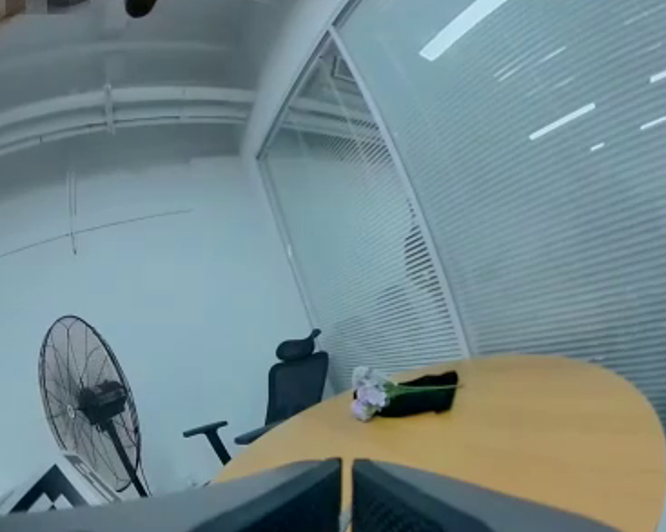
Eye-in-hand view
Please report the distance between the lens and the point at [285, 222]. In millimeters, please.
1938 millimeters
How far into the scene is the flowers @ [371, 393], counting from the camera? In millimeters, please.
641 millimeters
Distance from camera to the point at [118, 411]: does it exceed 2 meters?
No
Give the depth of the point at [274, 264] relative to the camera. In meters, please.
2.046 meters
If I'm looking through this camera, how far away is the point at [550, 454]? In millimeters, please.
265 millimeters
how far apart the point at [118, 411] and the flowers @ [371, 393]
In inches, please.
47.2 inches
